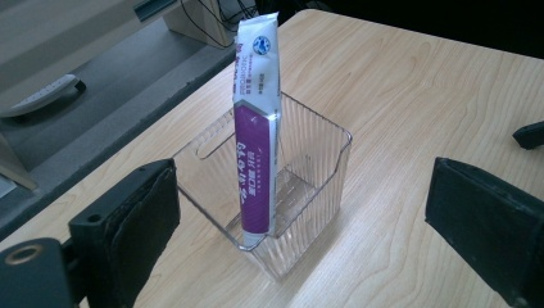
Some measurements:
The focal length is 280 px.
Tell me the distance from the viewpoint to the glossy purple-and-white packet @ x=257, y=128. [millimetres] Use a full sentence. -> The glossy purple-and-white packet @ x=257, y=128 lies at roughly 216 millimetres from the camera.
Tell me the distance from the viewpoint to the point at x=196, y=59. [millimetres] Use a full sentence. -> The point at x=196, y=59 lies at roughly 1612 millimetres from the camera.
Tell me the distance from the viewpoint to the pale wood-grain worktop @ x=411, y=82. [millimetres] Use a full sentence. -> The pale wood-grain worktop @ x=411, y=82 lies at roughly 366 millimetres from the camera.
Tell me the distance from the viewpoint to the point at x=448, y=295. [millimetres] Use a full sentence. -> The point at x=448, y=295 lies at roughly 218 millimetres from the camera.
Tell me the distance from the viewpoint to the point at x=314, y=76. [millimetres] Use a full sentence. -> The point at x=314, y=76 lies at roughly 407 millimetres from the camera.
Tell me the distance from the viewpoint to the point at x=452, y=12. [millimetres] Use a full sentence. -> The point at x=452, y=12 lies at roughly 1062 millimetres from the camera.
